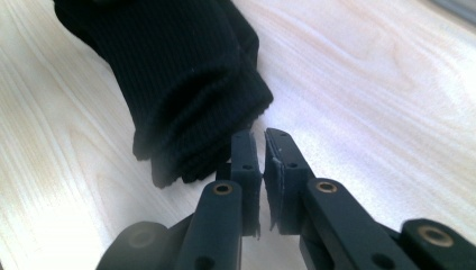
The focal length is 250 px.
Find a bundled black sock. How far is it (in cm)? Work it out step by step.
Location: (171, 47)
Edges: (122, 91), (246, 21)
Span in the image = sqrt((246 - 122)**2 + (91 - 21)**2) = 142 px
Real span ~ 8.1 cm
Depth = focal length * real span / span in the image = 250 * 8.1 / 142 = 14.3 cm
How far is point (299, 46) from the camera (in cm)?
15.5
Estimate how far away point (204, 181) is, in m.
0.128
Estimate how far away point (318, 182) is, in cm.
7.0
